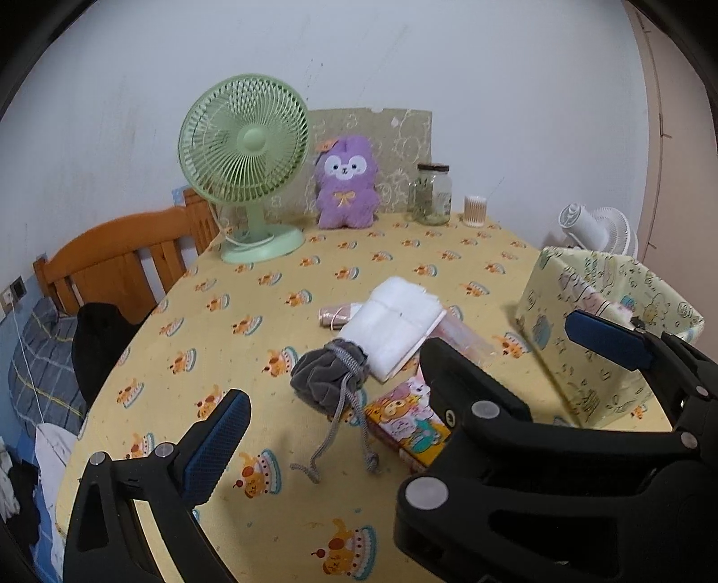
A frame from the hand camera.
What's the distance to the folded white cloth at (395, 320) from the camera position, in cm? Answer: The depth is 24.3 centimetres.
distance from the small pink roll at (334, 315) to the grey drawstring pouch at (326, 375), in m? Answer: Straight line: 0.098 metres.
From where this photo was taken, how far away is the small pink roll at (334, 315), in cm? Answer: Around 28.7 centimetres.
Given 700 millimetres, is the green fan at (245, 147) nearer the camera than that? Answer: Yes.
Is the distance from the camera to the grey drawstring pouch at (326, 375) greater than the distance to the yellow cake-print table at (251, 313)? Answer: No.
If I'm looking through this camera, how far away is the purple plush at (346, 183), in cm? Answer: That's 53.6 centimetres.
